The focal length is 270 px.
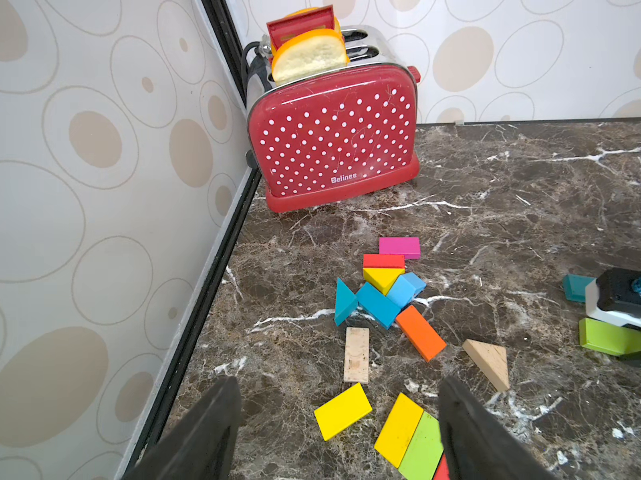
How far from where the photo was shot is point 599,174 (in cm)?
41.5

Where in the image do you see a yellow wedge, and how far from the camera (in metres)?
(382,279), 0.358 metres

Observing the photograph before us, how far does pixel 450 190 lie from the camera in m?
0.454

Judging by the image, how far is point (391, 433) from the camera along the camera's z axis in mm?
281

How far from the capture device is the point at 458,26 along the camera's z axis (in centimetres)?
45.7

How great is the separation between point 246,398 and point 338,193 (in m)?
0.313

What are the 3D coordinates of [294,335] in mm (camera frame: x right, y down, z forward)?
(-35, 123, 372)

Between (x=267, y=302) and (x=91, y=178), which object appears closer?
(x=91, y=178)

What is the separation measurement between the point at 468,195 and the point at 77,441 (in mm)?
611

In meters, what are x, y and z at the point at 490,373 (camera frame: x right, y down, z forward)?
(0.188, 0.138, 0.285)

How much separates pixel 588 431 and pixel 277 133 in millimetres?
479

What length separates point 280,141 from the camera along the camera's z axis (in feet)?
1.255

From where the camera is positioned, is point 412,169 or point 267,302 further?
point 412,169

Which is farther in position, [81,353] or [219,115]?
[219,115]

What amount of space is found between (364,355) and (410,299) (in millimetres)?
94

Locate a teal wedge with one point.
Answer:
(345, 302)

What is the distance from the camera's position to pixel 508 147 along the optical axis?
0.483m

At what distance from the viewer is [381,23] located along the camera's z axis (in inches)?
18.85

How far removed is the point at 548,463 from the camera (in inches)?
9.96
